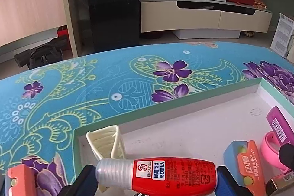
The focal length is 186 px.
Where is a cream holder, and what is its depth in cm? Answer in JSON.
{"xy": [108, 143], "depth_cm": 15.5}
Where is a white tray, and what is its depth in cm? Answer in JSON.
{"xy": [195, 134], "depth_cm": 21.9}
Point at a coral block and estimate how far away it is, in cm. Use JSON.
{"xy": [20, 187], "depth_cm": 14.7}
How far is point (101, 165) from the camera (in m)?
0.109
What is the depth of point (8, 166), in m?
0.178
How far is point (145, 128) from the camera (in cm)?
22.5
